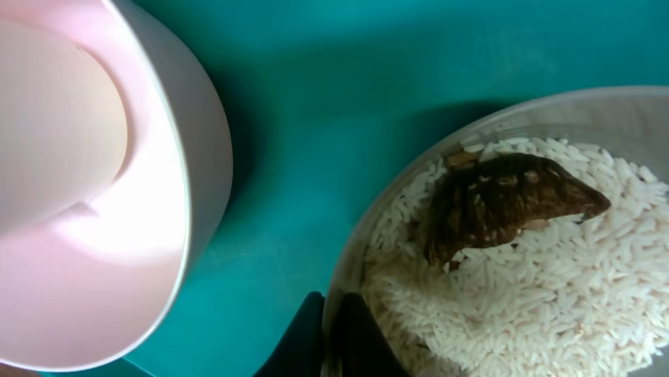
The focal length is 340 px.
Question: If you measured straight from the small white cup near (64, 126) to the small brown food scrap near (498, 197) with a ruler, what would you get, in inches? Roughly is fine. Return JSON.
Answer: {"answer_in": 5}

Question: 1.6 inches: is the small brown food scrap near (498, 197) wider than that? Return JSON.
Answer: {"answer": false}

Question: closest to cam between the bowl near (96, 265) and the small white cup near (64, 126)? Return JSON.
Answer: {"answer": "small white cup"}

